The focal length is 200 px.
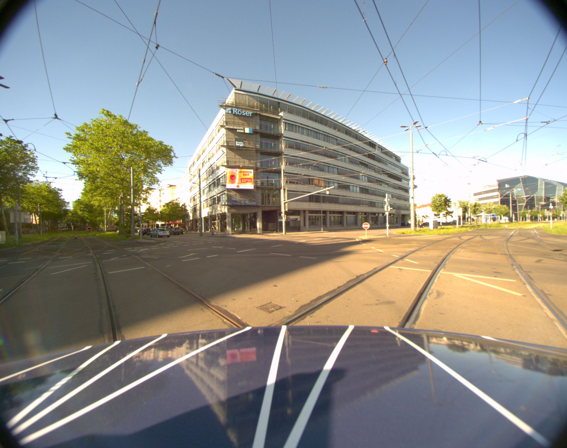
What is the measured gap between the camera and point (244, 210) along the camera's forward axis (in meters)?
34.4

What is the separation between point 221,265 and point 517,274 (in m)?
10.5

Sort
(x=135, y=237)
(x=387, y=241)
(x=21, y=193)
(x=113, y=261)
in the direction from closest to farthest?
(x=113, y=261)
(x=387, y=241)
(x=135, y=237)
(x=21, y=193)

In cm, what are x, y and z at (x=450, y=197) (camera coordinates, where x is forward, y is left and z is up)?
(3098, -2574, 439)

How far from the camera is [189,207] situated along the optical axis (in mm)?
67577

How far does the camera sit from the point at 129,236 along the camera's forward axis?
86.9 ft

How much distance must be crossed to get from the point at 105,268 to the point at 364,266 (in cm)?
1084

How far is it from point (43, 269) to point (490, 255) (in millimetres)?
20351

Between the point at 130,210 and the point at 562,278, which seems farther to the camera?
the point at 130,210

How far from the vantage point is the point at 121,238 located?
1046 inches

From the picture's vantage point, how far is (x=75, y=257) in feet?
38.2

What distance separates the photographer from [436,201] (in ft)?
106

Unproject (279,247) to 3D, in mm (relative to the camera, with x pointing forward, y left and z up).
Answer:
(14342, 339, -1539)

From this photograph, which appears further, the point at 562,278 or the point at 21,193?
the point at 21,193

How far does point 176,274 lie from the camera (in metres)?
7.09

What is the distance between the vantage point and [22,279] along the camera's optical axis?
691 cm

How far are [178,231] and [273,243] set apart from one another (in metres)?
29.6

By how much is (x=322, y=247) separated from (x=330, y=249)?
6.35 ft

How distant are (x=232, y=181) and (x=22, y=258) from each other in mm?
23796

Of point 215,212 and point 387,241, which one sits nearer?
point 387,241

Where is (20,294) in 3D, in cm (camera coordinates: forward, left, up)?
(532, 707, -182)

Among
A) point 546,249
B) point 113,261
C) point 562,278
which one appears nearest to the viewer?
point 562,278

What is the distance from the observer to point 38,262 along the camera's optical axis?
10.4 m
